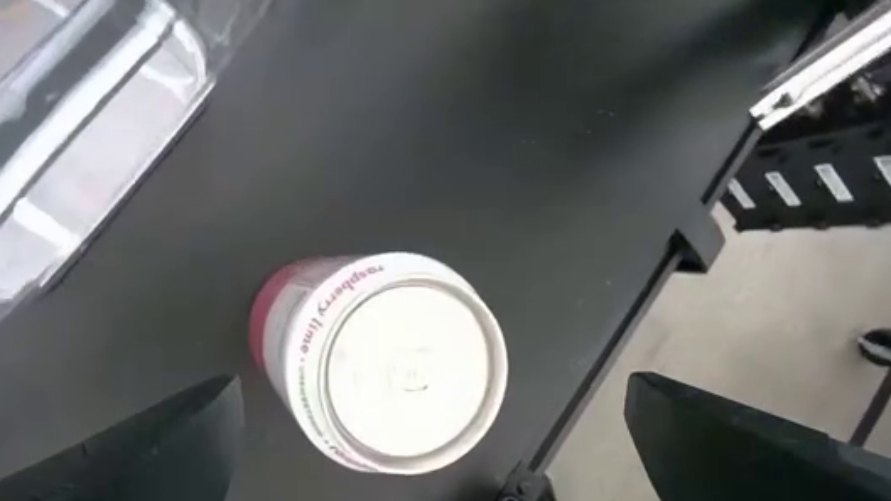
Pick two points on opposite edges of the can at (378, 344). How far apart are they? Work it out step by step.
Actual span: about 5.8 cm
Opposite edges: (378, 255), (378, 471)
Apparent span = 471 - 255 = 216 px
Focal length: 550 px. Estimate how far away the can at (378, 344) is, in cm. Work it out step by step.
Distance from the camera = focal length * actual span / apparent span = 550 * 5.8 / 216 = 14.8 cm
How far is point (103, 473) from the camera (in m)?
0.066
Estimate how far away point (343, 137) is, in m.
0.252
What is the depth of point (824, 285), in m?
1.660
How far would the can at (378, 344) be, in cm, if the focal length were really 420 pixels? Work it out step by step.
Distance from the camera = focal length * actual span / apparent span = 420 * 5.8 / 216 = 11.3 cm
